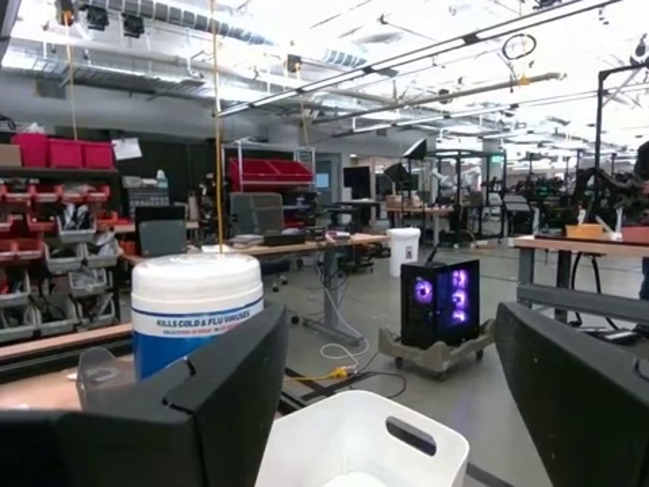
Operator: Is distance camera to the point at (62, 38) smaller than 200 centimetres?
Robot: No
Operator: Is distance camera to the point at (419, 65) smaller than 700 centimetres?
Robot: Yes
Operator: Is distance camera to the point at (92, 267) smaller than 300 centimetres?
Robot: Yes
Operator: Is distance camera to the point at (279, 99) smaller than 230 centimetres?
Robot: No
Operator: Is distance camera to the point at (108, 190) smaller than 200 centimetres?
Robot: No
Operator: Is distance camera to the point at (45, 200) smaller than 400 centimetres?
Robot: Yes
